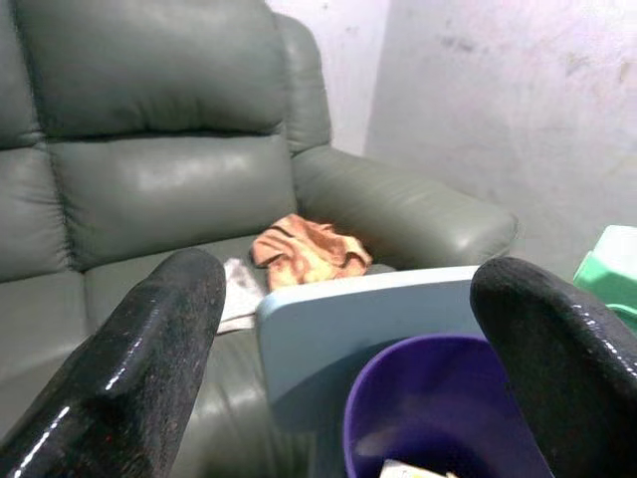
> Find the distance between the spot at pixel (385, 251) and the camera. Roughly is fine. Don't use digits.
Eight hundred seventy-five millimetres.
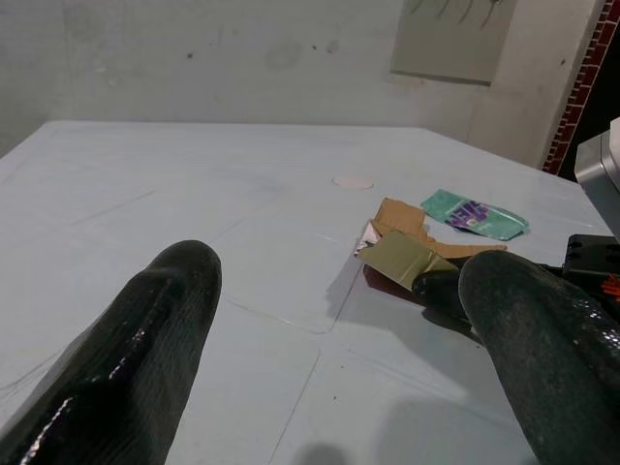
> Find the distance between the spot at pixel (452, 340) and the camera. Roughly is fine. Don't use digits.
Two hundred thirty-two millimetres.
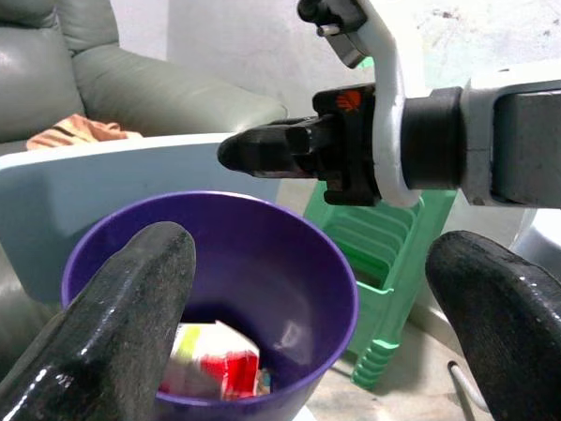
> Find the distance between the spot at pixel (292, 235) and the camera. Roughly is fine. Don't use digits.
Four hundred ninety-one millimetres.
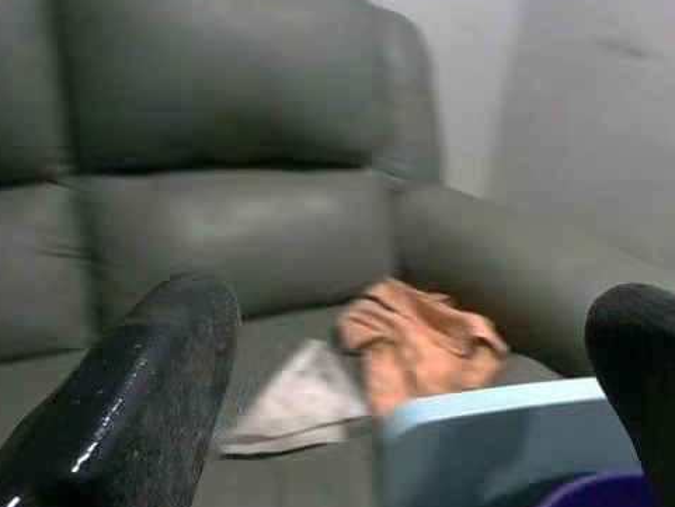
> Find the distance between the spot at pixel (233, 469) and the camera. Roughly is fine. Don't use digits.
Six hundred forty-one millimetres.
